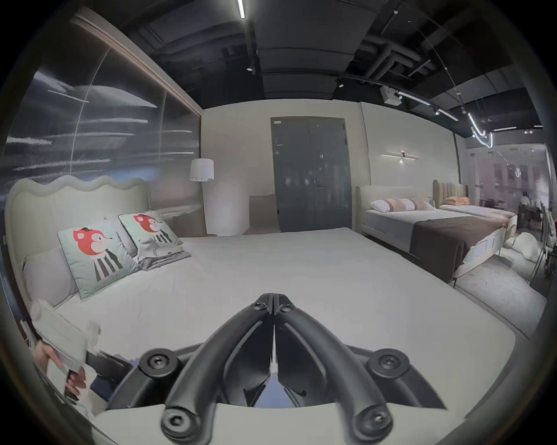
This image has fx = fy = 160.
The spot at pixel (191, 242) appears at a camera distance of 4.0 ft.
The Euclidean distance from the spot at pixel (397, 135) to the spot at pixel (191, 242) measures 13.7 ft.
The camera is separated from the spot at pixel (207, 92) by 8.3 ft.
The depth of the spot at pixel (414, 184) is 9.2 ft.
